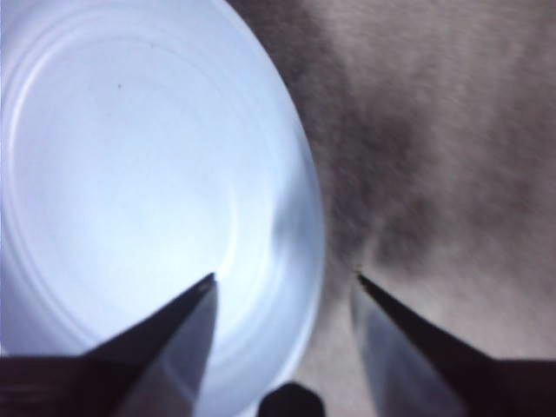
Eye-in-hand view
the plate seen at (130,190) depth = 18cm
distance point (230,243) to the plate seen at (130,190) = 5cm
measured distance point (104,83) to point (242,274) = 10cm
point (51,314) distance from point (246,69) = 15cm
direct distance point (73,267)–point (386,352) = 16cm
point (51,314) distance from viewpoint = 19cm
